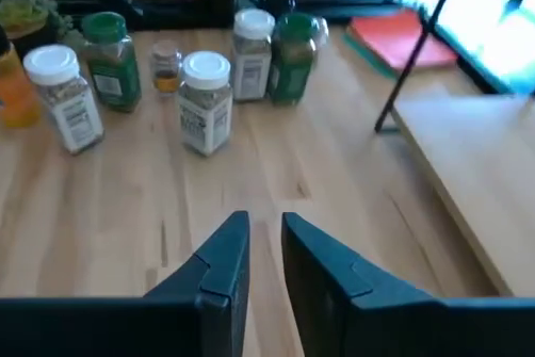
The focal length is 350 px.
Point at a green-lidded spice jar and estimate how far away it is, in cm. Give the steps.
Location: (111, 51)
Edges: (103, 12), (119, 111)
Span in the image = √((119 - 103)² + (111 - 12)²) = 100 px
Actual span ≈ 10.9 cm
Depth = focal length × actual span / span in the image = 350 × 10.9 / 100 = 38.1 cm
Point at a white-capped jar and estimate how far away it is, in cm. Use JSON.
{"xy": [51, 63], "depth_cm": 30.8}
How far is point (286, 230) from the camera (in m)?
0.095
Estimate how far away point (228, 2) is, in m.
0.542
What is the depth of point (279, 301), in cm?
29.7
